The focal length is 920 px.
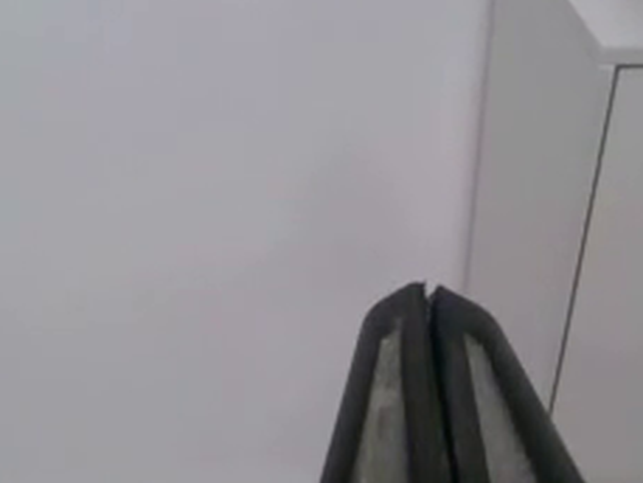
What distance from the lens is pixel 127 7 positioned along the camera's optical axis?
2.713 ft

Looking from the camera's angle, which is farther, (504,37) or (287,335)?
(287,335)

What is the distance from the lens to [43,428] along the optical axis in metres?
1.059

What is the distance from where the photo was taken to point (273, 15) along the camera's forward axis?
33.06 inches

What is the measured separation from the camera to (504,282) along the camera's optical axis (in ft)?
2.655

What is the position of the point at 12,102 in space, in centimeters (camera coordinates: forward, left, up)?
(85.8, 28.4, 12.4)

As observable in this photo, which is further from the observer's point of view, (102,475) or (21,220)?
(102,475)

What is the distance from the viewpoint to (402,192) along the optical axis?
92.9 cm

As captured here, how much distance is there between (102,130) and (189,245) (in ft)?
0.476

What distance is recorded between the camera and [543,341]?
68.9 cm

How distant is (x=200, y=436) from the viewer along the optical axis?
108.2 cm

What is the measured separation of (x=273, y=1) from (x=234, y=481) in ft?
1.951

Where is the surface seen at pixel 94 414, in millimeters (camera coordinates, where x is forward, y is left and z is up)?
(1051, 268, -203)

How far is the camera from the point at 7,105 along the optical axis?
2.820 feet

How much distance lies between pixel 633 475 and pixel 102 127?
1.889 feet

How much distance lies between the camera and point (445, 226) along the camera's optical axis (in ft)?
3.124

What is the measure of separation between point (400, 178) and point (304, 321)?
0.649 ft

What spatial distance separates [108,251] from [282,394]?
0.872ft

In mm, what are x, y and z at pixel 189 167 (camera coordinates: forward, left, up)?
(901, 130, 70)

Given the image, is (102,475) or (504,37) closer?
(504,37)

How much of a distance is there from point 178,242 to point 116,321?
0.401ft
